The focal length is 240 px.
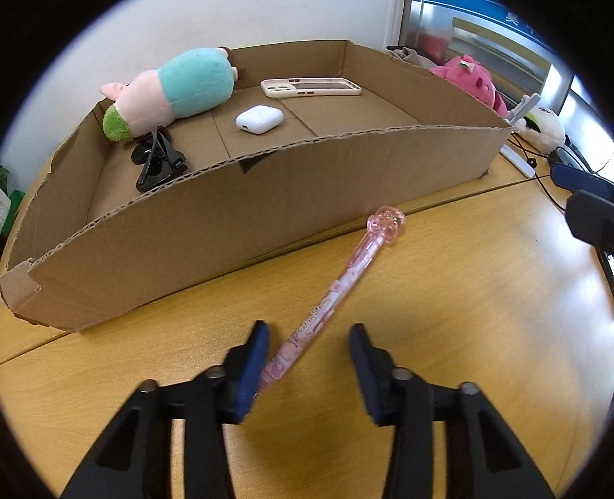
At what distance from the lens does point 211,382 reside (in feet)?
0.222

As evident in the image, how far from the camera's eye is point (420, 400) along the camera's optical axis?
0.060 m

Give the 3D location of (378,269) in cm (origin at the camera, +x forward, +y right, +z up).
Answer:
(14.4, 4.4, -0.2)

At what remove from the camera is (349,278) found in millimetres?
134

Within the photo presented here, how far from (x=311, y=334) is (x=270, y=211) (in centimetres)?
6.5

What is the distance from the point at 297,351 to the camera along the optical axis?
0.114 meters

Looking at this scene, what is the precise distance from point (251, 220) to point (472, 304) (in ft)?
0.487

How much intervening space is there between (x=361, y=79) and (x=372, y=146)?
0.345 meters

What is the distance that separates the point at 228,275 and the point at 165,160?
0.132 meters

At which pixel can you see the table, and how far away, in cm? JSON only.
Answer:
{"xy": [461, 307], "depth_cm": 13.1}

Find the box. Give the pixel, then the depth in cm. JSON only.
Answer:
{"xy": [230, 230], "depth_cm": 10.4}

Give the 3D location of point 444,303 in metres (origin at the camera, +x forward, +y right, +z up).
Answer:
(0.133, 0.087, -0.025)

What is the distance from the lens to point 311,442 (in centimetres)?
9.4

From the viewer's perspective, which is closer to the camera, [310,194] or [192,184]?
[192,184]

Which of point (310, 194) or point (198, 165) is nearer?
point (310, 194)

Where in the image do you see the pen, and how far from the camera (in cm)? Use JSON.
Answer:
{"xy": [334, 296], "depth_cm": 12.9}

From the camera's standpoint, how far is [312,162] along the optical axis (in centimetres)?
8.7

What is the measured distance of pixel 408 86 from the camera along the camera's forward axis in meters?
0.233

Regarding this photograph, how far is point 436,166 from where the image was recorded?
0.447ft

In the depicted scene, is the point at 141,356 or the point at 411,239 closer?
the point at 141,356
